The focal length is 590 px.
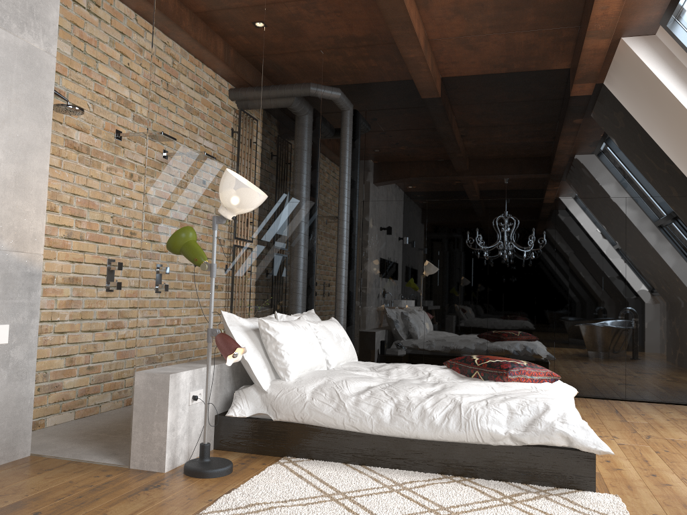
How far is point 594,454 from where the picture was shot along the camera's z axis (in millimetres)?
2921

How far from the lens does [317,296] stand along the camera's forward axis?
22.2 ft

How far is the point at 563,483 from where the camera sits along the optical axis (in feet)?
9.68

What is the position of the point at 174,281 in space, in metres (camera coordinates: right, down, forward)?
(-0.98, 0.14, 3.45)

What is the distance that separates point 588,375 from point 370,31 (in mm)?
3943

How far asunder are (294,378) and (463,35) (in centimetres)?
366

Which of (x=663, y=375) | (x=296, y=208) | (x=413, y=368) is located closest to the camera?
(x=413, y=368)

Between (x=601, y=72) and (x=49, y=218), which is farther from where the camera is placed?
(x=601, y=72)

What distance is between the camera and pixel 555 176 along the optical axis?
6134mm

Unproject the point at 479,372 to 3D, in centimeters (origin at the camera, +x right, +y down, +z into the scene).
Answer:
(93, 79, 409)

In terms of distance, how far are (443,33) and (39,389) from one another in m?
4.42

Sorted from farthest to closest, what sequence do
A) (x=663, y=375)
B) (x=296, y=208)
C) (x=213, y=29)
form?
(x=663, y=375) > (x=296, y=208) > (x=213, y=29)

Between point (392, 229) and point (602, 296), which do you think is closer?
point (602, 296)

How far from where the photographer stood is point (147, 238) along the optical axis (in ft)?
10.5

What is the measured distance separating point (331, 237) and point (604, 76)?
3.27 metres

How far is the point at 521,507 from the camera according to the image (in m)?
2.63

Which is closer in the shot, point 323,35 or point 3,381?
point 3,381

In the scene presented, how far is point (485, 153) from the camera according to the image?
20.8 feet

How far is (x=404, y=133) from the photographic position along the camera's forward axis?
662 cm

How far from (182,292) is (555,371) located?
13.3 ft

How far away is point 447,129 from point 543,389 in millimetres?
3601

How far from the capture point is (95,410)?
4.37 m

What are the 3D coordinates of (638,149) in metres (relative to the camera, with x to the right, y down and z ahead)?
(2.94, -1.08, 5.93)
